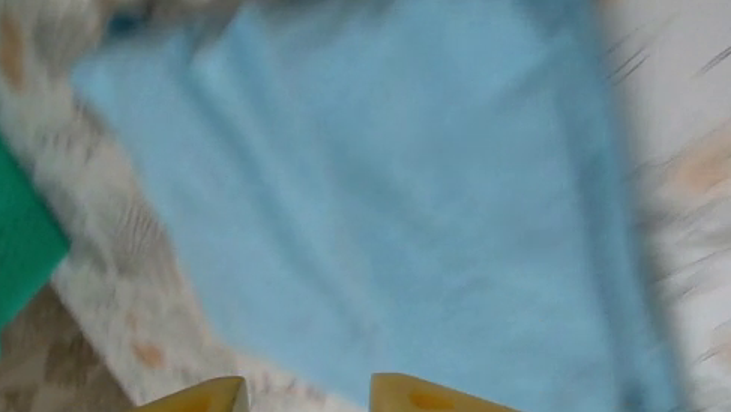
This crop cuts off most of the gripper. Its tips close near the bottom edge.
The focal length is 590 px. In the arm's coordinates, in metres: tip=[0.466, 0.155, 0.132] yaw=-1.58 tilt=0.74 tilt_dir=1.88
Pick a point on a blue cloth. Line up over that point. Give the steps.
Blue cloth: pixel (377, 155)
Spot straight below the gripper: (564, 124)
Error right in the image ~ -0.054 m
Error up in the image ~ -0.029 m
Image right, in the arm's axes = (cos(yaw), sin(yaw)) = (cos(-1.58), sin(-1.58)) = (-0.009, -1.000)
Image up, in the arm's axes = (-sin(yaw), cos(yaw)) = (1.000, -0.009)
Move = error right * image right + error up * image up = -0.054 * (-0.009, -1.000) + (-0.029) * (1.000, -0.009) = (-0.029, 0.054) m
New position = tip + move = (0.466, 0.155) + (-0.029, 0.054) = (0.437, 0.209) m
Distance to move = sqrt((-0.029)**2 + 0.054**2) = 0.061 m
Already lined up (within 0.02 m)? 0.061 >= 0.02, so no
